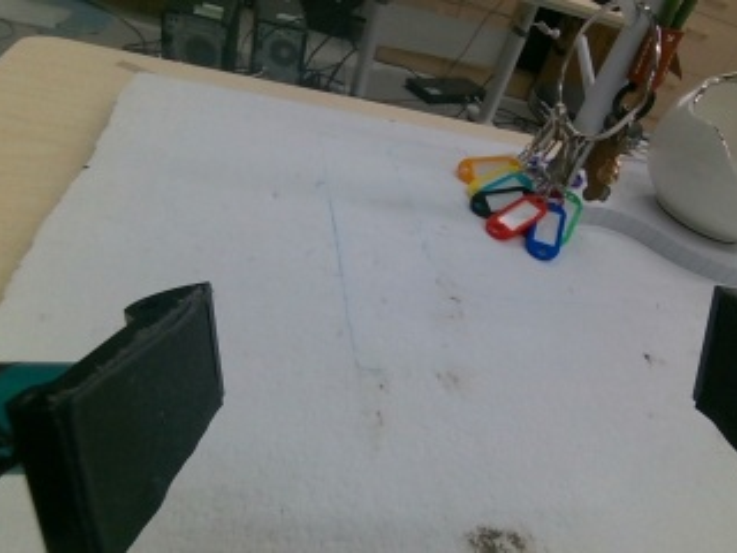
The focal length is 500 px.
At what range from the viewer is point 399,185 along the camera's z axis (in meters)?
0.341

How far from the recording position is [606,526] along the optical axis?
0.186 metres

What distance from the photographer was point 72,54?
0.409m

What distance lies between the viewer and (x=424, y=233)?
306 mm

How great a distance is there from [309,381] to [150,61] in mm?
357

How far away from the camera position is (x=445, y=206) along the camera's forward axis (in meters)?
0.335

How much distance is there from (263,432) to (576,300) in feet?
0.656

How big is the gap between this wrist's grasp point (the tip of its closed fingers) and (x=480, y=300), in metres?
0.163

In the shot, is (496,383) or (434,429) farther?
(496,383)

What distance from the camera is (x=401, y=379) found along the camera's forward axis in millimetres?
217

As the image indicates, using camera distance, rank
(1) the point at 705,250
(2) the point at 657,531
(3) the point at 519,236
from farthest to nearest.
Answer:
1. (1) the point at 705,250
2. (3) the point at 519,236
3. (2) the point at 657,531

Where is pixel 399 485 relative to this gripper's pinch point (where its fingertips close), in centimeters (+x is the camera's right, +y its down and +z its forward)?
(-0.7, 6.8, 6.8)

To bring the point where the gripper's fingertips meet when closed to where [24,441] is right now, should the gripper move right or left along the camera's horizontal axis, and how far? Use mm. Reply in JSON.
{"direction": "left", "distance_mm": 55}

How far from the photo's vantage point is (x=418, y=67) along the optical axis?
2.404 meters

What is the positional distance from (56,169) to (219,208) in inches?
4.10

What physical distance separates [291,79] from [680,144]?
1.441 m

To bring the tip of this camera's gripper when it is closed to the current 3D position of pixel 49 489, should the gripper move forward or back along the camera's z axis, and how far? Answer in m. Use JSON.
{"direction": "back", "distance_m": 0.055}

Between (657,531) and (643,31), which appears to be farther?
(643,31)

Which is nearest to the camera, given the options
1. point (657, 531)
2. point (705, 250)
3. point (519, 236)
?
point (657, 531)

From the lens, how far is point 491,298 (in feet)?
0.898

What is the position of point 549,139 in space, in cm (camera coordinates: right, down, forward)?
(12.8, -9.7, 34.4)

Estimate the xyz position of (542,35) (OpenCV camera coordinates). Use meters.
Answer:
(0.861, -1.192, 2.399)

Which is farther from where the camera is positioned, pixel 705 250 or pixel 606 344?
pixel 705 250

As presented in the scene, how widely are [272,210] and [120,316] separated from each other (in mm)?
105

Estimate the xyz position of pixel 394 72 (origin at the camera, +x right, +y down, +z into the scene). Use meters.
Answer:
(0.132, -0.985, 2.408)

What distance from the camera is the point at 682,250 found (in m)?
0.352

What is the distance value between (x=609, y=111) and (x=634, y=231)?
0.332 ft
